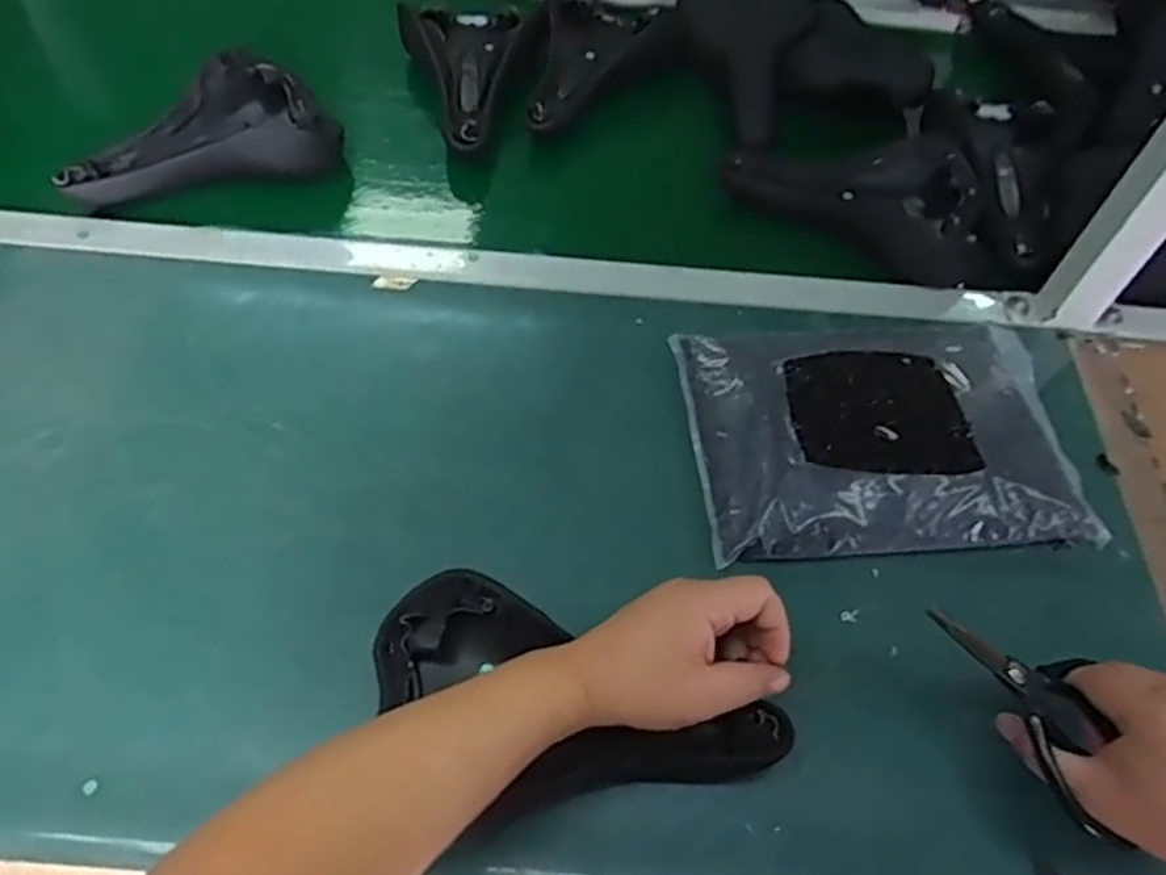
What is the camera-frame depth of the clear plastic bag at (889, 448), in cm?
66.8
